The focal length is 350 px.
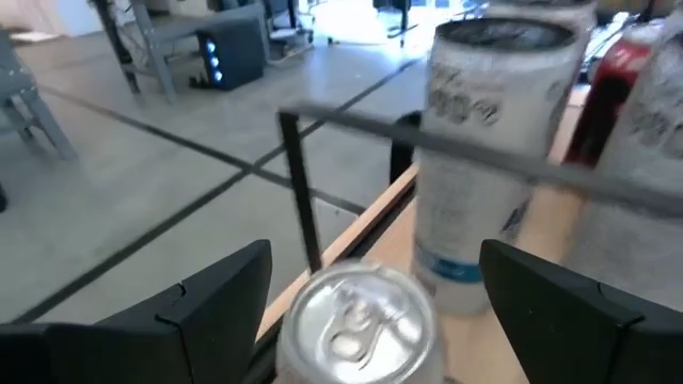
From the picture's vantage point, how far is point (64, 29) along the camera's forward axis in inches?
143.27

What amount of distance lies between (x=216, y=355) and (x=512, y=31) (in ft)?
0.478

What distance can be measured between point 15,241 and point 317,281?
1950mm

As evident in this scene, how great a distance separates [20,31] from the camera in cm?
346.8

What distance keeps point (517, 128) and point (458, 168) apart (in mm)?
29

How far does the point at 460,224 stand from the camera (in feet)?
0.572

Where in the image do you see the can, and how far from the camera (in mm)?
[358, 326], 121 mm

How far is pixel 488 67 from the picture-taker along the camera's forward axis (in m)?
0.126

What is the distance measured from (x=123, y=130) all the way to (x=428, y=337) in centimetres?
283.4

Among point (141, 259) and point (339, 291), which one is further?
point (141, 259)

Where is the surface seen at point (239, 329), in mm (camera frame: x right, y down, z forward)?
(-25, 32, 82)

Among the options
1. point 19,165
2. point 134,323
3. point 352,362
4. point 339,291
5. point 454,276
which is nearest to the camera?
point 134,323

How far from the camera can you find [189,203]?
64.59 inches

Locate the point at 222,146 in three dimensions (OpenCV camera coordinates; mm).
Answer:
(-734, -291, 2063)

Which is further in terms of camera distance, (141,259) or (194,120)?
(194,120)

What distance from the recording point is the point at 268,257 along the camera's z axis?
10.5cm

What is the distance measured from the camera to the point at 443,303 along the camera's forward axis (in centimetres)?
21.3

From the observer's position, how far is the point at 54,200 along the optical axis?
1.736 m
